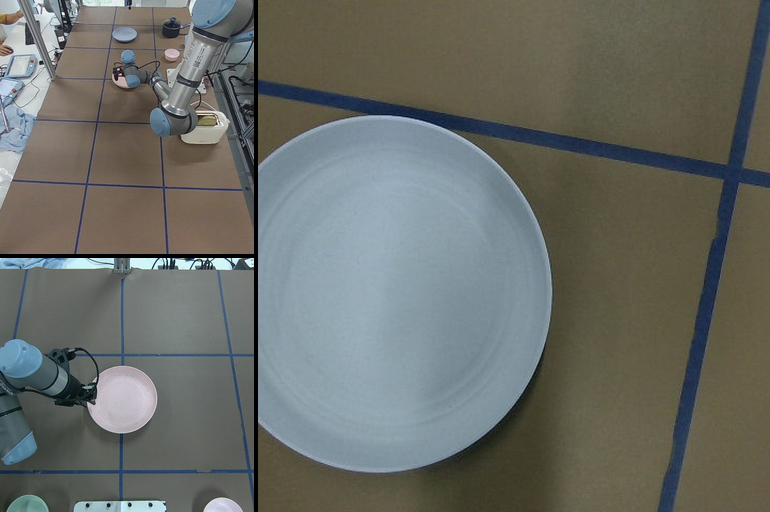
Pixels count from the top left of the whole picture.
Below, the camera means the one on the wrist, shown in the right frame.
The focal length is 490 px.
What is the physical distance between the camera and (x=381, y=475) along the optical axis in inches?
13.72

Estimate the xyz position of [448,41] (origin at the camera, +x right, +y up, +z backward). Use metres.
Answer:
(-0.045, 0.150, -0.348)

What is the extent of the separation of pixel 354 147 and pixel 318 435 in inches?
7.50

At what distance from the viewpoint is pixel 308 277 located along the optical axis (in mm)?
347

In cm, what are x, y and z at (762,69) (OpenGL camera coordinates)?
(16.7, 12.6, -32.0)

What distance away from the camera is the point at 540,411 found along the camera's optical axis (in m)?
0.336

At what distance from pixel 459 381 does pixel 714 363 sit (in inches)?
6.72

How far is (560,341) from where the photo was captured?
33.6cm

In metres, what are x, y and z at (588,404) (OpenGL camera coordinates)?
(0.051, -0.101, -0.332)

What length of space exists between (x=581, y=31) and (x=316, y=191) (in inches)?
8.31

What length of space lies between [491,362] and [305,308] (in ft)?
0.433

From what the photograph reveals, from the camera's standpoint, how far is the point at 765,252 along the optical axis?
0.318 meters

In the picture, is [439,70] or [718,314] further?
[439,70]

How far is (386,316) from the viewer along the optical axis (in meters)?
0.344

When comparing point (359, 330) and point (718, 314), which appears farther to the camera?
point (359, 330)

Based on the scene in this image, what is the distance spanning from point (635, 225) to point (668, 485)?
6.90 inches

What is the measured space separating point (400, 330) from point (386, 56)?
0.629ft

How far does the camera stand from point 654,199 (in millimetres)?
328

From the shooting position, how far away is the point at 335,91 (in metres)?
0.357

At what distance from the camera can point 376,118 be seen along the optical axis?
32.5 centimetres
